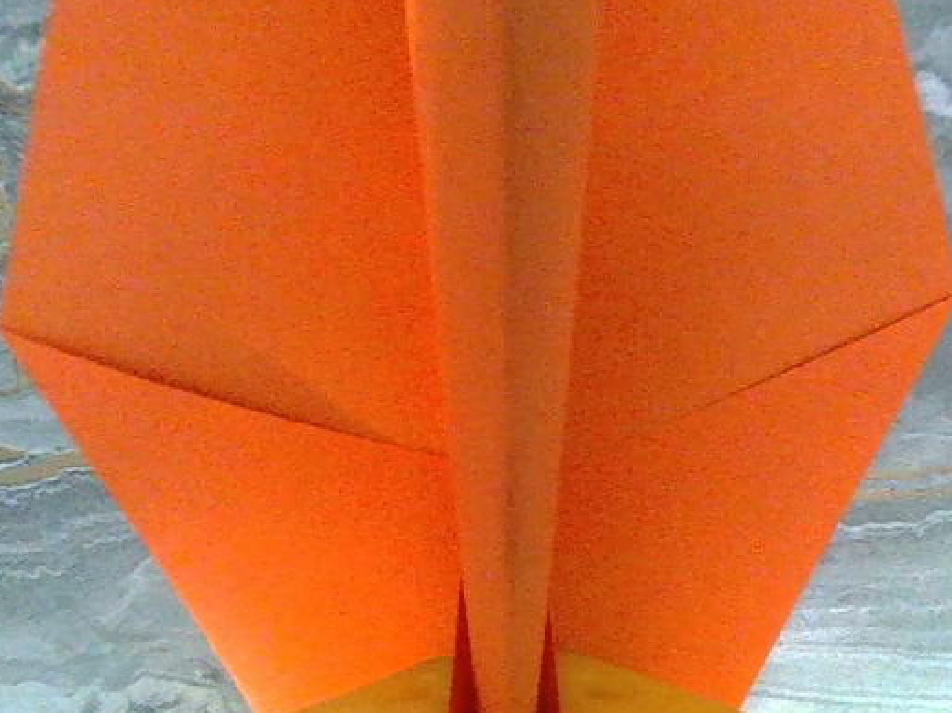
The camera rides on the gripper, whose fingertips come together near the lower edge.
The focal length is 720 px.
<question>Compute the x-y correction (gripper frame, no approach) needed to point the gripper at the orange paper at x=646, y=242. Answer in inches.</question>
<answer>Right: 0.6 inches, up: 2.2 inches</answer>
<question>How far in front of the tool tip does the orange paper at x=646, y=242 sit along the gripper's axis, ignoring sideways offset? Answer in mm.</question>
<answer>Approx. 11 millimetres</answer>
